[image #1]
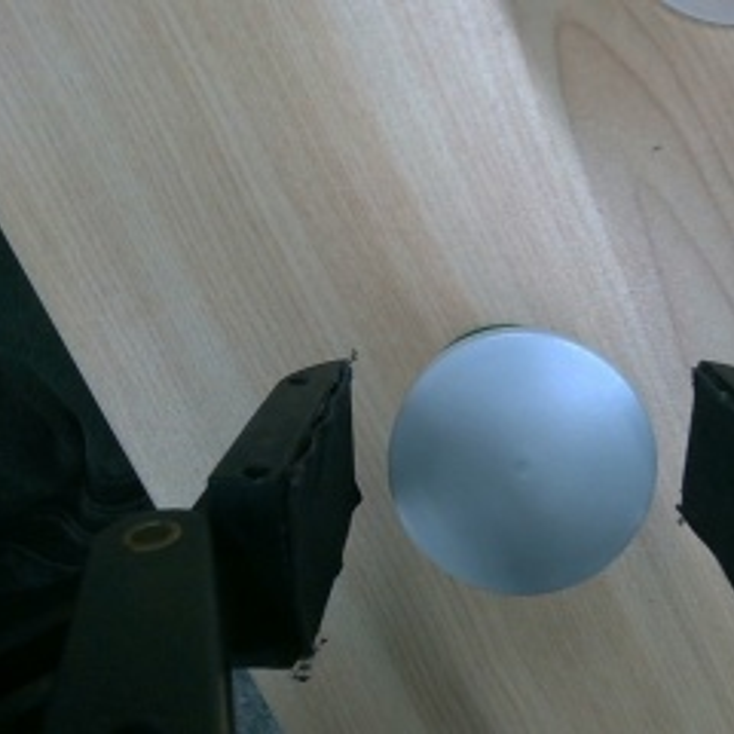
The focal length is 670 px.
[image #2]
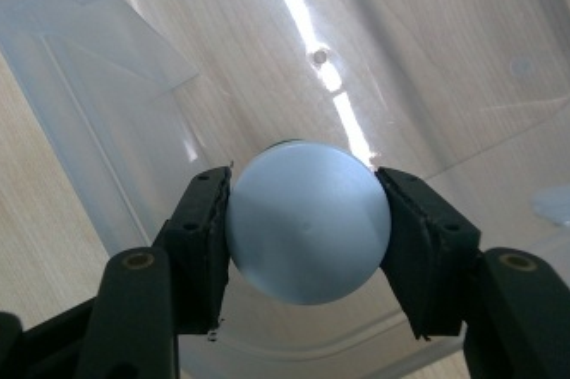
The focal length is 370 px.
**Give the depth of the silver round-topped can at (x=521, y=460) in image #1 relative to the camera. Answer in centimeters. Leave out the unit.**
10.1

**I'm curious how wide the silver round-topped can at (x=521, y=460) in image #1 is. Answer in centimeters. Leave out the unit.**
4.1

